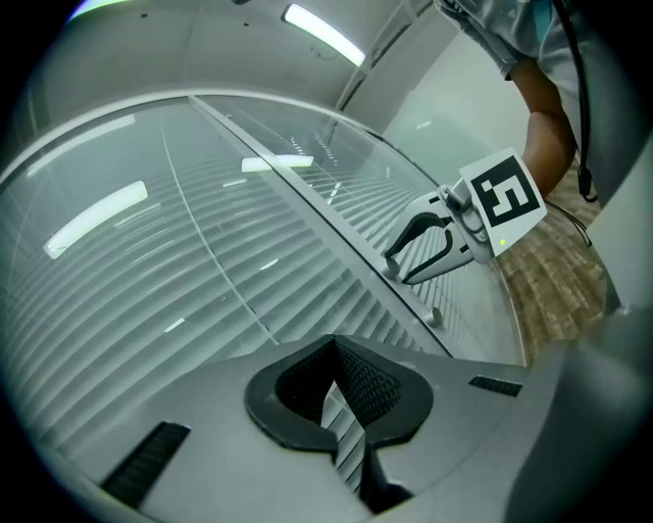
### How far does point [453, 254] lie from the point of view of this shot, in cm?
15.2

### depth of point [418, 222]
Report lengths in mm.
188

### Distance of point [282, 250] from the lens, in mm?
219

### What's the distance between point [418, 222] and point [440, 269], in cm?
6.9

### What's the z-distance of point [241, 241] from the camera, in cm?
19.9

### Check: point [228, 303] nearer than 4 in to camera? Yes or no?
no

